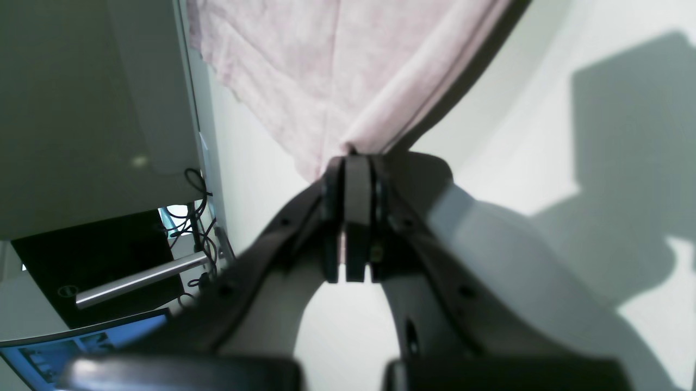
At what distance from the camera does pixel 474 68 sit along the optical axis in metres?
0.09

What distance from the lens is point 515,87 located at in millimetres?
85

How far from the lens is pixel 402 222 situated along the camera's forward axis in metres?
0.09

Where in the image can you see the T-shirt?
(325, 65)

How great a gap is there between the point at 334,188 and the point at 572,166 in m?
0.07

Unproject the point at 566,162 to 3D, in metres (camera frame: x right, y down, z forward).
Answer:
(0.058, -0.010, 0.081)

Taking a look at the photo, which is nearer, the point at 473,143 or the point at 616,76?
the point at 616,76

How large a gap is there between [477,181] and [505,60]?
0.128ft

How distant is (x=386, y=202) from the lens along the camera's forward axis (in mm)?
93

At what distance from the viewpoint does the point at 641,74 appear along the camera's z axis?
0.06 metres

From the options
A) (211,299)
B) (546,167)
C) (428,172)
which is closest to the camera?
(211,299)

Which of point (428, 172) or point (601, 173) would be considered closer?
point (601, 173)

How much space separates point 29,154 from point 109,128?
0.14m

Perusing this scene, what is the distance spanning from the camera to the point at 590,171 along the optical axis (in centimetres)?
7.7

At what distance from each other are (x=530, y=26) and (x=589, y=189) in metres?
0.05

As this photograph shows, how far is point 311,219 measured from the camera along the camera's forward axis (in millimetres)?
90

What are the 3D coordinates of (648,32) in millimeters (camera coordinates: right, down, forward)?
(63, -35, 61)

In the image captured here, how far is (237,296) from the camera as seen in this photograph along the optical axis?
6.2 cm

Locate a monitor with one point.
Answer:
[81, 347]
